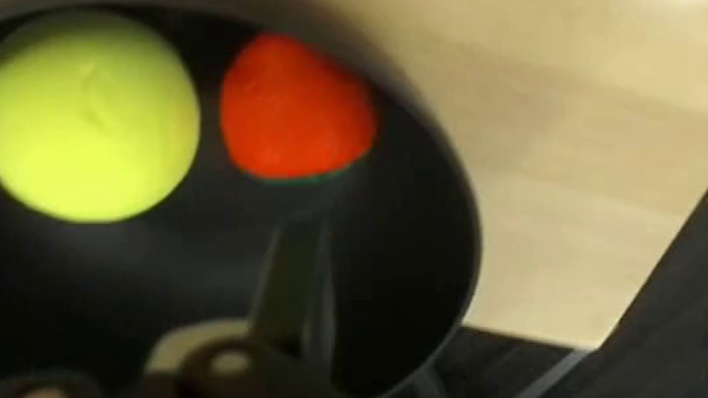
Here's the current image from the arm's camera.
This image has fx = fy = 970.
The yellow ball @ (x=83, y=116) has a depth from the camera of 25.1 cm.
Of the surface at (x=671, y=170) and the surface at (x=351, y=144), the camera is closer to the surface at (x=351, y=144).
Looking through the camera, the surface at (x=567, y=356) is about 154.6 cm away.
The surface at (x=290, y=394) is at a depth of 10.4 cm.
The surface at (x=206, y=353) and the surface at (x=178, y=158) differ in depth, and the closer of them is the surface at (x=206, y=353).
